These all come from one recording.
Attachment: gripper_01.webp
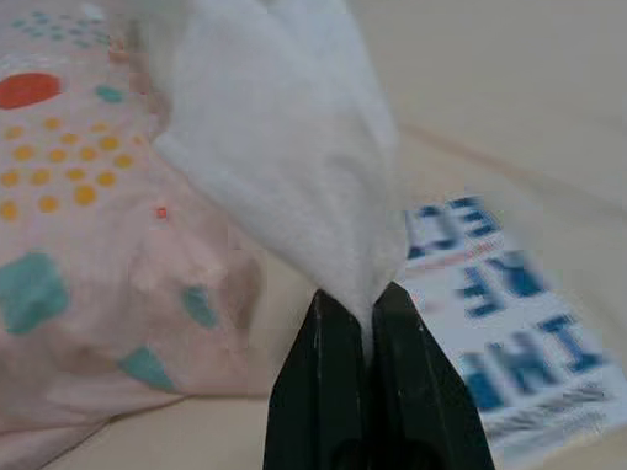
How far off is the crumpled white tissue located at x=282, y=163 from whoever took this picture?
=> approx. 0.098 m
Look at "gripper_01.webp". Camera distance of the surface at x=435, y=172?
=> approx. 0.465 m
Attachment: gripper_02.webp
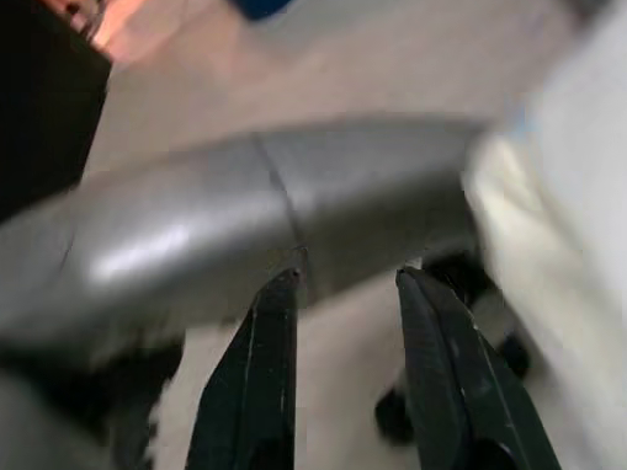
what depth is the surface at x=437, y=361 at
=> approx. 0.081 m
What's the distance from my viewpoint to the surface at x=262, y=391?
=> approx. 0.074 m
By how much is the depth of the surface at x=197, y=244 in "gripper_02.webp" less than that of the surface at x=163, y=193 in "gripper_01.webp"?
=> 0.142 m
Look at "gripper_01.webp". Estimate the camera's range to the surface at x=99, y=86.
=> approx. 0.433 m
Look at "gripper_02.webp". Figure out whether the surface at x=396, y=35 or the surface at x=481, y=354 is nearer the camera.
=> the surface at x=481, y=354
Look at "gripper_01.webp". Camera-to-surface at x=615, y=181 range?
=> approx. 0.421 m
